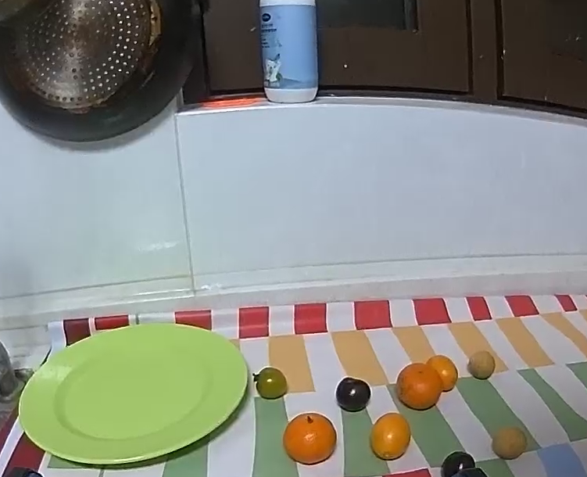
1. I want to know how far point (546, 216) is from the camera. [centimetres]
59 centimetres
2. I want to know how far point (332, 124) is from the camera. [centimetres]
52 centimetres
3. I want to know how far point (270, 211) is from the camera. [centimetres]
54 centimetres
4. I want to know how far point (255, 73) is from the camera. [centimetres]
55 centimetres
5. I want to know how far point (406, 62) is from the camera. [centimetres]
58 centimetres
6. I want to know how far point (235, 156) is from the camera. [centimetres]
51 centimetres
